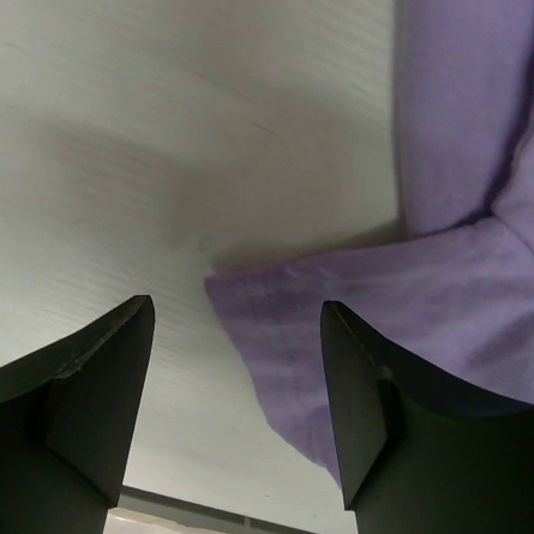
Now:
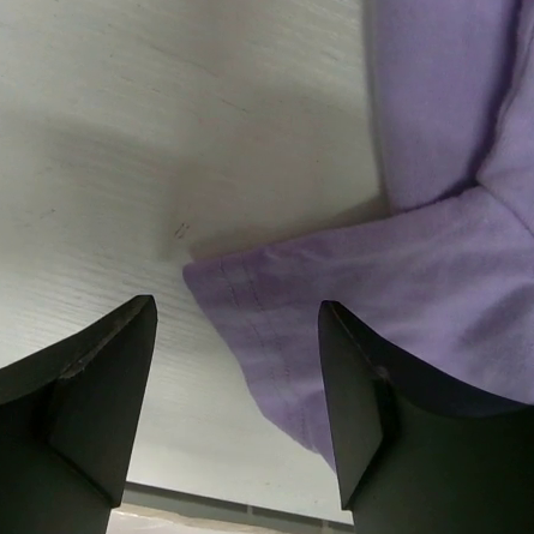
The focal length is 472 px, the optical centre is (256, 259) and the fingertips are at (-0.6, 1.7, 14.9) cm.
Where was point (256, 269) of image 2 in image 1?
[274, 284]
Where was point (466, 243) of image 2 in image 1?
[478, 269]
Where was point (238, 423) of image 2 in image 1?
[244, 432]
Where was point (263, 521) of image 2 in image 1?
out of view
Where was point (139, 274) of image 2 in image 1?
[161, 283]
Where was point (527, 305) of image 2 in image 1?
out of view
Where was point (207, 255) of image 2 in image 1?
[229, 269]
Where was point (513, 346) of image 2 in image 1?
[519, 369]
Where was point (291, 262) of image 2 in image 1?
[309, 279]
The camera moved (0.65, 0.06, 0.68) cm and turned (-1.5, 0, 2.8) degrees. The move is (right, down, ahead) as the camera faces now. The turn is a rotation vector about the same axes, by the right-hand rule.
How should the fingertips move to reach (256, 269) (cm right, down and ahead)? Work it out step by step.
Same point in image 1: (274, 284)
Lens distortion: small
Corrected for the turn = (274, 284) rotated by (1.5, 0, -2.8) degrees = (275, 271)
Disparity in x = 275 - 256 = 19 px
Pixels from centre = 275 - 256 = 19 px
Depth = (focal length * move right - pixels from centre * move ahead) / disparity = (472 * 0.65 - 19 * 0.68) / 19 = (306.8 - 12.92) / 19 = 293.88 / 19 = 15.5 cm
Right of the camera = (x - centre x) * depth / focal length = (256 - 256) * 15.5 / 472 = 0.0 cm
Down from the camera = (y - centre y) * depth / focal length = (269 - 259) * 15.5 / 472 = 0.3 cm
Offset = (right, down, depth) - fingertips = (0.0, 0.3, 15.5) - (-0.6, 1.7, 14.9) = (0.6, -1.4, 0.6) cm
Between the fingers? maybe
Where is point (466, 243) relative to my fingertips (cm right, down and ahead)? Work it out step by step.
Same point in image 1: (478, 269)
Lens distortion: small
Corrected for the turn = (478, 269) rotated by (1.5, 0, -2.8) degrees = (478, 246)
Disparity in x = 478 - 466 = 12 px
Pixels from centre = 478 - 256 = 222 px
Depth = (focal length * move right - pixels from centre * move ahead) / disparity = (472 * 0.65 - 222 * 0.68) / 12 = (306.8 - 150.96) / 12 = 155.84 / 12 = 13.0 cm
Right of the camera = (x - centre x) * depth / focal length = (466 - 256) * 13.0 / 472 = 5.8 cm
Down from the camera = (y - centre y) * depth / focal length = (243 - 259) * 13.0 / 472 = -0.4 cm
Offset = (right, down, depth) - fingertips = (5.8, -0.4, 13.0) - (-0.6, 1.7, 14.9) = (6.4, -2.1, -1.9) cm
Between the fingers? no
